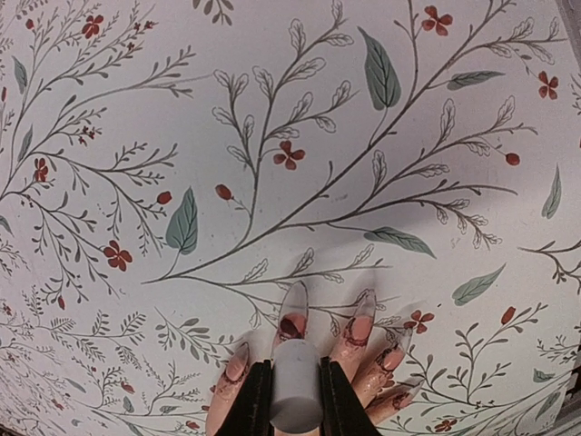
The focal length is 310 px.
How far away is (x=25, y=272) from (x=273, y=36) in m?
0.23

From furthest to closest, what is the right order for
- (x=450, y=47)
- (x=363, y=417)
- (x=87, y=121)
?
(x=87, y=121)
(x=450, y=47)
(x=363, y=417)

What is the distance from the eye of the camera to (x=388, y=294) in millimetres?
138

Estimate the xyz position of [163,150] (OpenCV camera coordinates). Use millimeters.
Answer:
(-59, -30, 132)

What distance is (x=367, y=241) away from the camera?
0.13 metres

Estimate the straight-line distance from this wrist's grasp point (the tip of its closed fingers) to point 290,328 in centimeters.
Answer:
3.7

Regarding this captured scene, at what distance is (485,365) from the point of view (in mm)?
145

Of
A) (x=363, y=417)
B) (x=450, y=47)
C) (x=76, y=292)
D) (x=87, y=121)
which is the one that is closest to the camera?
(x=363, y=417)

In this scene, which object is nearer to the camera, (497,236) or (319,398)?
(319,398)

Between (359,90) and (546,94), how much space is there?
0.09 metres

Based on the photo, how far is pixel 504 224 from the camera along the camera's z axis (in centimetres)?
12.2

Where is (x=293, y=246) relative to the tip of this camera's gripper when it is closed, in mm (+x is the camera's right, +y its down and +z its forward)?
(0, -39, 44)

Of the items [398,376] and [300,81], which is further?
[398,376]

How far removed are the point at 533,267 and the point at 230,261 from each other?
15.5cm

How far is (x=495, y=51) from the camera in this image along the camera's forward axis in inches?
3.98

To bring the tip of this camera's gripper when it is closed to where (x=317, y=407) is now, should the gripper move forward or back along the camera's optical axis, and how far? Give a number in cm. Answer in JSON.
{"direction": "back", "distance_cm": 2.3}

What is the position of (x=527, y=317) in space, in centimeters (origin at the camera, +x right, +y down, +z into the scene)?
(13.4, 5.7, 13.3)

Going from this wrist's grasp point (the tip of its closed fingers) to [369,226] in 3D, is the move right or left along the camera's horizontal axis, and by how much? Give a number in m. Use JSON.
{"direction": "right", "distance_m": 0.032}

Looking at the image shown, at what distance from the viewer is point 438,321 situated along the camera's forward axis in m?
0.14

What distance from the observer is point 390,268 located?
0.441 feet

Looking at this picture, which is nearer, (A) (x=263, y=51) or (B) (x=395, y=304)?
(A) (x=263, y=51)

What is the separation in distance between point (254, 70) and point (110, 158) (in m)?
0.08

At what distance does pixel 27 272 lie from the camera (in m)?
0.17

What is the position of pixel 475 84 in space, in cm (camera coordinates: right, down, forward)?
(7.8, -5.6, 10.7)

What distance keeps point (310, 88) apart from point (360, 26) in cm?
3.4

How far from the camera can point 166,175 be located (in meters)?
0.14

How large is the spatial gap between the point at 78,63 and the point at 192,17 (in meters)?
0.07
